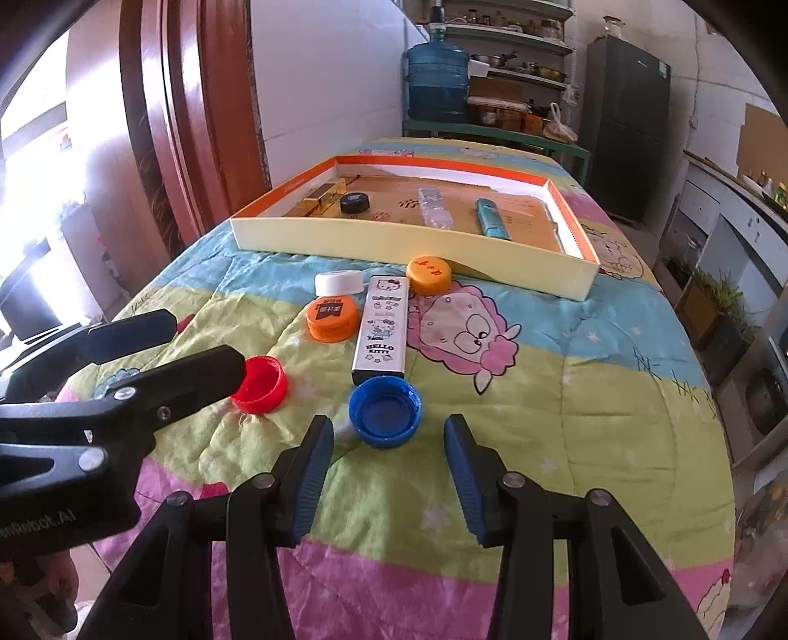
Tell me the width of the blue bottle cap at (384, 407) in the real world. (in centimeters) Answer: approximately 3.1 cm
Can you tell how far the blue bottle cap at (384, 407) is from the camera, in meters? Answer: approximately 0.132 m
